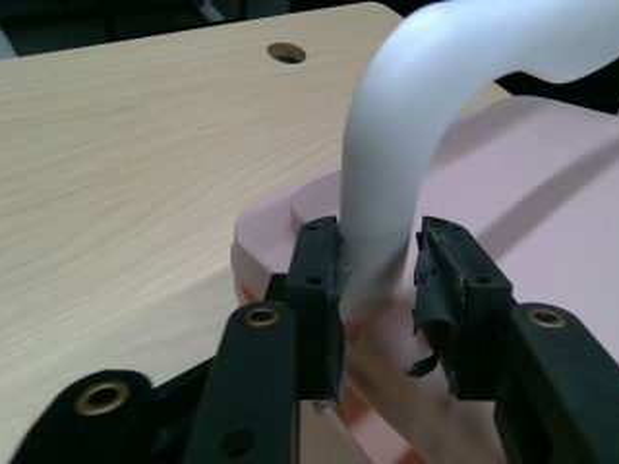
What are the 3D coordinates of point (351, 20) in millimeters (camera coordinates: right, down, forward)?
(63, -317, 623)

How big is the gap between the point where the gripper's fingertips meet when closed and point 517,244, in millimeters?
61

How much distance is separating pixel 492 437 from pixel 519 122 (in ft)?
0.575

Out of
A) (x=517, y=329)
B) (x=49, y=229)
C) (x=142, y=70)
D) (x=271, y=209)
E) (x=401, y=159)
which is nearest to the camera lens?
(x=517, y=329)

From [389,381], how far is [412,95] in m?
0.063

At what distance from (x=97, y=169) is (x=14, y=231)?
0.079 meters

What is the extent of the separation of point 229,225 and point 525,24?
0.292 metres

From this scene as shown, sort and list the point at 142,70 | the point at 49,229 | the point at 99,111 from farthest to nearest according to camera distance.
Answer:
the point at 142,70 > the point at 99,111 > the point at 49,229

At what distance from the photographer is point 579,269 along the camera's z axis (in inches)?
5.03

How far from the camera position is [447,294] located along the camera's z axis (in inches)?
3.24

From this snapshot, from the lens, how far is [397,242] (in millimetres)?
104

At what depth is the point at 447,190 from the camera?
0.168 meters

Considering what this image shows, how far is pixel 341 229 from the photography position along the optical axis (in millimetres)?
109

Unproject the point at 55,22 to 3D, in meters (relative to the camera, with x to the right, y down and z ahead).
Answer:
(-0.907, -0.753, 1.576)

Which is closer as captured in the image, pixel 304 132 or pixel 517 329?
pixel 517 329

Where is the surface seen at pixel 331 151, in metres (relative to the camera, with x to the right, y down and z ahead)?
(0.024, -0.082, 0.430)

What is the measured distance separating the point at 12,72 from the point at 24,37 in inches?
53.35

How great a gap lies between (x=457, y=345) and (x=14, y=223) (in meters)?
0.346

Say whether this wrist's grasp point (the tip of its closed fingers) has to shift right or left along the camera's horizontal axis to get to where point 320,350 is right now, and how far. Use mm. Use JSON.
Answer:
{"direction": "left", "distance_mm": 17}

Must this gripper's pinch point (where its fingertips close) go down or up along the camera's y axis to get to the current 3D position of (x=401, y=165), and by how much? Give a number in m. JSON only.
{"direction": "up", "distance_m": 0.022}

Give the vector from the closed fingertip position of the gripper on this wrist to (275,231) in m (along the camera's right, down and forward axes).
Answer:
(-0.031, -0.008, 0.043)

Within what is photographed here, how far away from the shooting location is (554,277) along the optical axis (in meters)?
0.123

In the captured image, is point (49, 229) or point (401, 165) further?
point (49, 229)

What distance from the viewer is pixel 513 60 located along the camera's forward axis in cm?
8.8

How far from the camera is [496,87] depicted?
570 millimetres

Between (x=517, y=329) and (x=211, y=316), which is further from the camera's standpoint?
(x=211, y=316)

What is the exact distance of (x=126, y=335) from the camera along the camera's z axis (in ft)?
0.931
